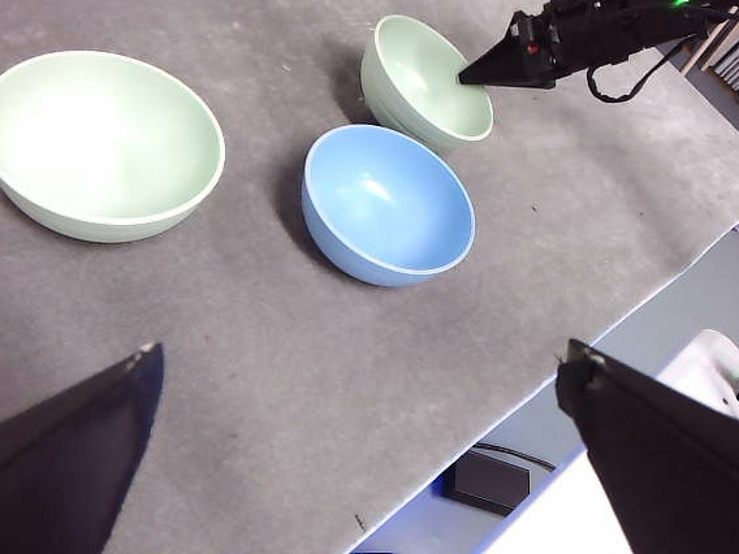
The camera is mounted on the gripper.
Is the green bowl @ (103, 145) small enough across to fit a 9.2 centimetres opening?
no
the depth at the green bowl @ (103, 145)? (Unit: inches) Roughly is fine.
around 16 inches
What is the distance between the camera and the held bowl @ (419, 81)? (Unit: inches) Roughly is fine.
around 24 inches
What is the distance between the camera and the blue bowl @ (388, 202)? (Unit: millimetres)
around 490 millimetres
